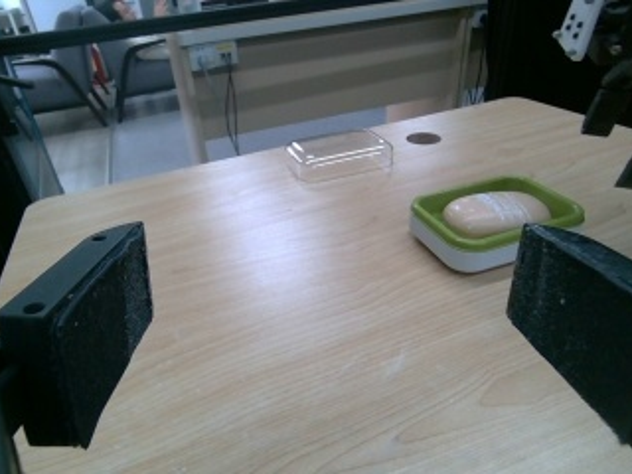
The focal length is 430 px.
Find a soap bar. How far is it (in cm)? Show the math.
Position in the image: (482, 214)
Edges: (449, 222), (539, 200)
Size in pixels = √((539 − 449)² + (222 − 200)²) = 93 px
Real size ≈ 8.5 cm
Depth = focal length × real size / size in pixels = 430 × 8.5 / 93 = 39.3 cm
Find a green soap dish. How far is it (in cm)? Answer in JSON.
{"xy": [471, 253], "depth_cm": 34.7}
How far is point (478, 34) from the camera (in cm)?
158.3
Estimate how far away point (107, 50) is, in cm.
283.4
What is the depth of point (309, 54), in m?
1.52
